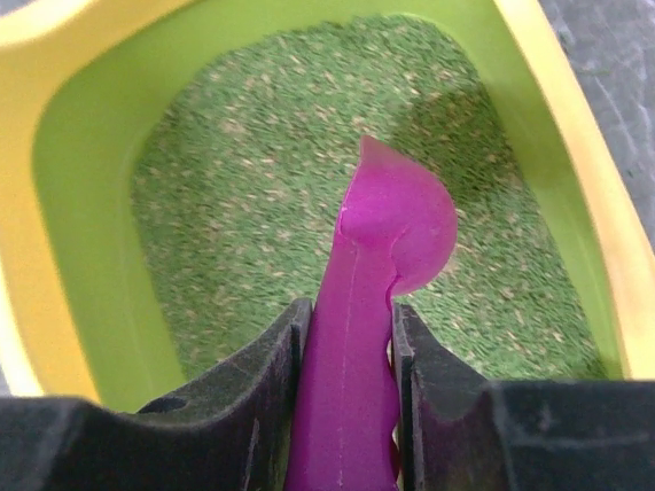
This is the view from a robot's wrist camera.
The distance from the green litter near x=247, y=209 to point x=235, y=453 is 10.0in.
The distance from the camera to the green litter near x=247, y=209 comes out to 12.3in.
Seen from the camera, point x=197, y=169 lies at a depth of 12.8in.
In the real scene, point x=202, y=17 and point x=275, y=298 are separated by 6.4in, point to point.
